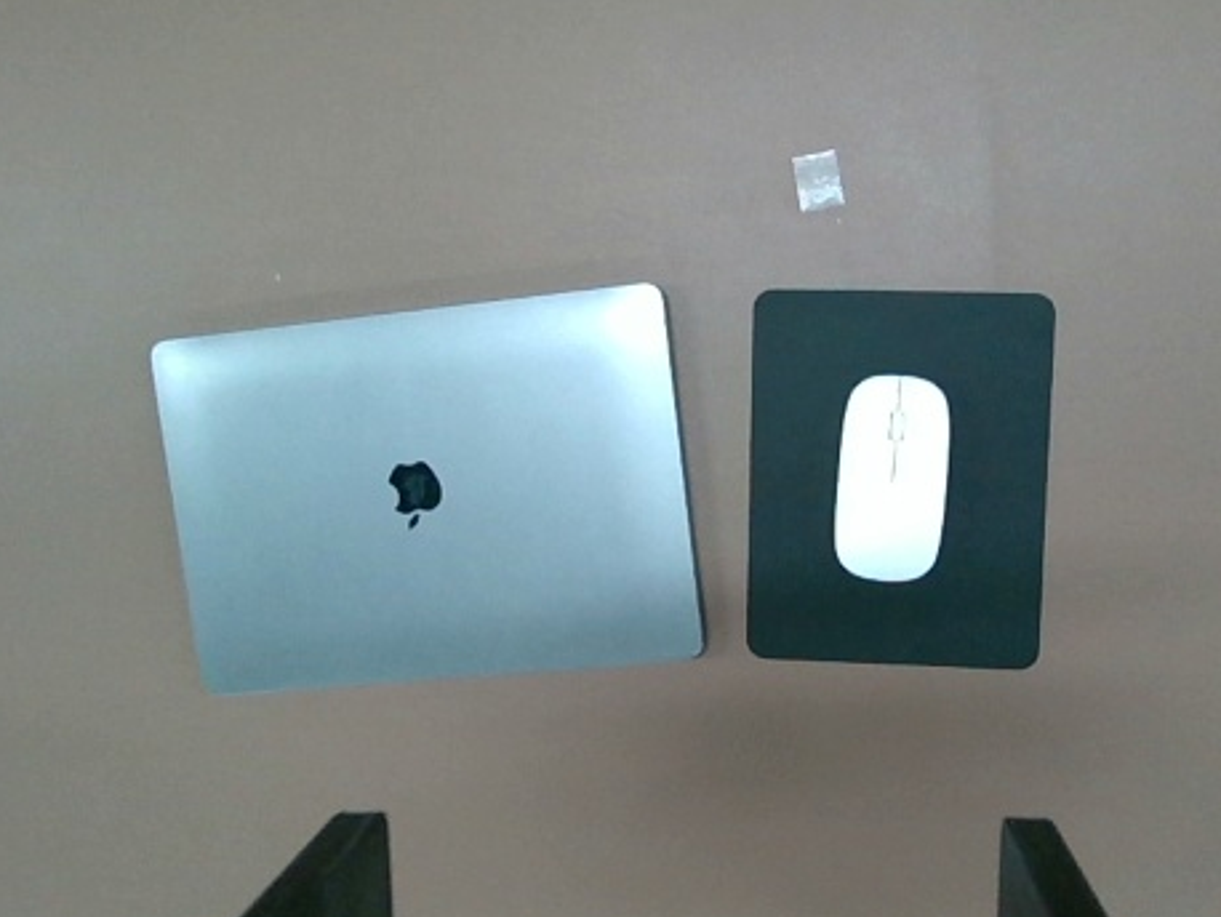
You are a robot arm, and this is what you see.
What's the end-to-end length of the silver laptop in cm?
29.8 cm

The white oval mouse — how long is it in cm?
11.3 cm

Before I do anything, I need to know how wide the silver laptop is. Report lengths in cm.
20.8 cm

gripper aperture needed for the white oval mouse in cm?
5.9 cm

